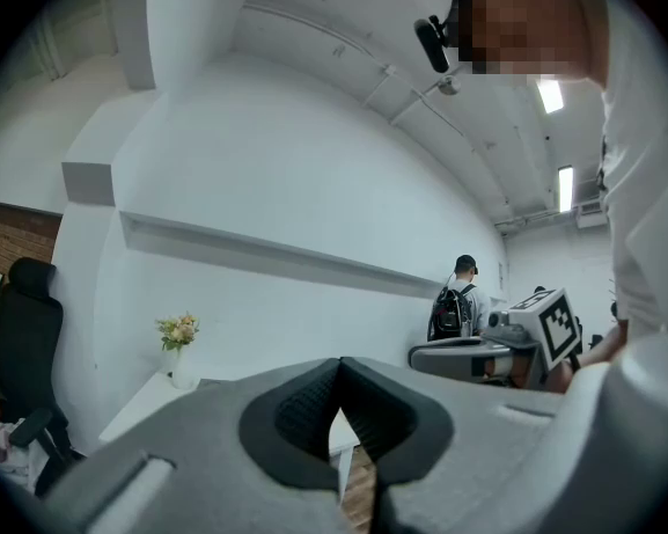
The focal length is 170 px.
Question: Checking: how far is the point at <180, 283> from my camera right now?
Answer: The point at <180, 283> lies at roughly 74.5 cm from the camera.

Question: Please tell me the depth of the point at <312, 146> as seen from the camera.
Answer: The distance between the lens and the point at <312, 146> is 104.8 cm.

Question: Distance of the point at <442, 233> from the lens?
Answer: The camera is separated from the point at <442, 233> by 166.4 cm.

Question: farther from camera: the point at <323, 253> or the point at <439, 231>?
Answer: From the camera's viewpoint, the farther of the point at <323, 253> and the point at <439, 231> is the point at <439, 231>.

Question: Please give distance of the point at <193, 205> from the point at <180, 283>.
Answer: Straight-line distance, the point at <193, 205> to the point at <180, 283>: 40.1 cm.

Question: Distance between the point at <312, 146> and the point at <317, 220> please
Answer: The actual distance between the point at <312, 146> and the point at <317, 220> is close to 54.8 cm.

